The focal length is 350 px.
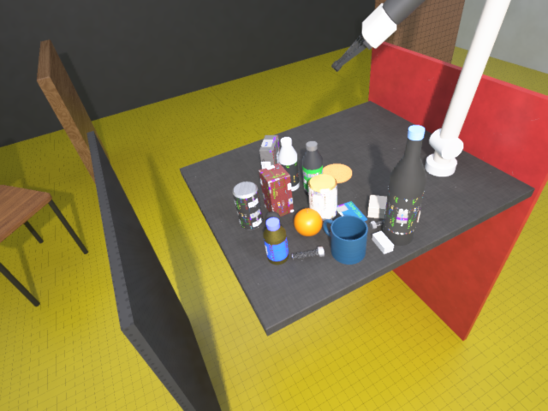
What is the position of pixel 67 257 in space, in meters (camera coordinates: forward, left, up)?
(2.146, 1.273, -0.319)

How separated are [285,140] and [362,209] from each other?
0.287 metres

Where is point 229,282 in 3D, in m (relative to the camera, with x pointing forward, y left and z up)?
(1.868, 0.236, -0.411)

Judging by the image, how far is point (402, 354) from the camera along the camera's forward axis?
148.5 cm

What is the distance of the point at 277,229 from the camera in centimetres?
79.5

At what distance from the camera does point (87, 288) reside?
1.945 m

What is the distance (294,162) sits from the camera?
1000 mm

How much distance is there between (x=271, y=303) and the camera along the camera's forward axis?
775 millimetres

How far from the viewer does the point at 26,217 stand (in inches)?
69.05

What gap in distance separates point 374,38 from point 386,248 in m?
0.465

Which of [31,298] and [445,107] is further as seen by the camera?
[31,298]

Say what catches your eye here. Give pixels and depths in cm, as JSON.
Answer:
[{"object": "box", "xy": [276, 189], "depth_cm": 91.8}, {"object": "bottle", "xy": [311, 164], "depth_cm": 95.5}, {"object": "block", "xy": [383, 242], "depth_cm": 84.5}]

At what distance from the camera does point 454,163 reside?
101.8 centimetres

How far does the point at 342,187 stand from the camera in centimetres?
105.1

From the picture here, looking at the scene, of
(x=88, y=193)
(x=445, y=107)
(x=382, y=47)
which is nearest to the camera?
(x=445, y=107)

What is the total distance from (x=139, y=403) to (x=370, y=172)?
1.318 metres

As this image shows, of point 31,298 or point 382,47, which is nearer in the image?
point 382,47

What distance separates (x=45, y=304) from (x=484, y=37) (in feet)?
7.343
